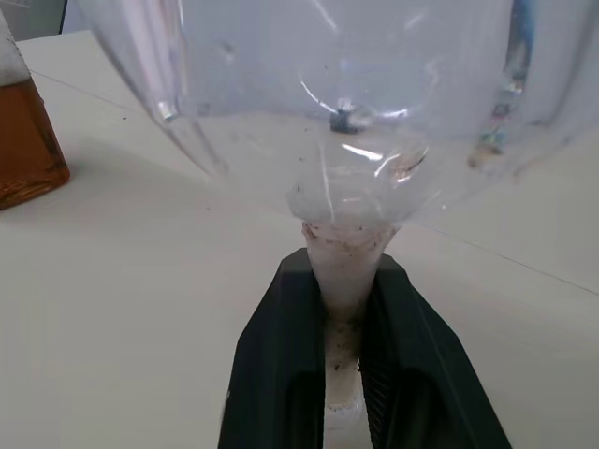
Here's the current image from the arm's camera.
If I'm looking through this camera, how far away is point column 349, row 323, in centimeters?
7

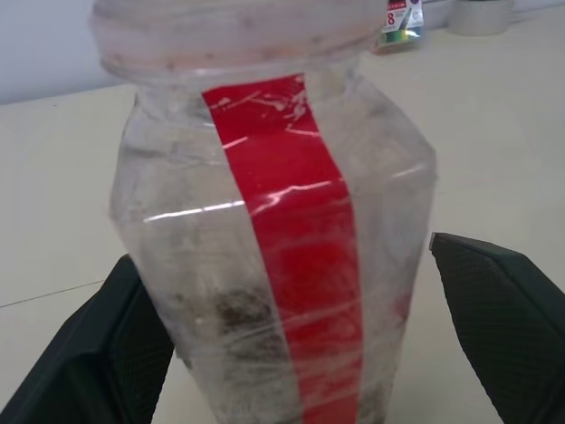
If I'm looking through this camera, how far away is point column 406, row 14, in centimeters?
46

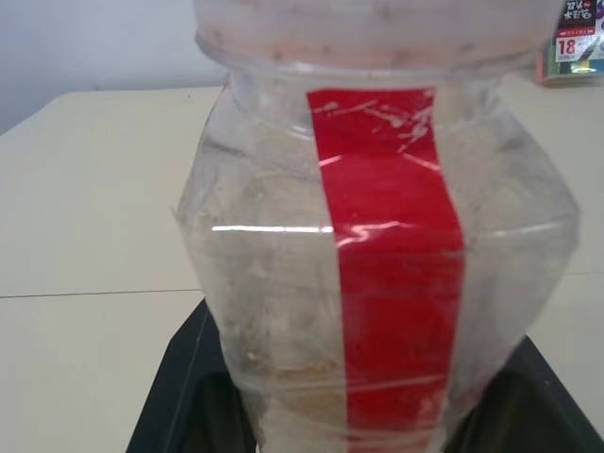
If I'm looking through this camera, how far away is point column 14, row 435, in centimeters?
17

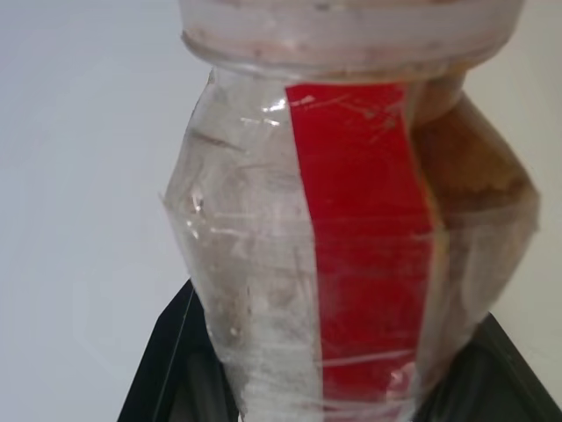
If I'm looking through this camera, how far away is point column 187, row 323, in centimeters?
7

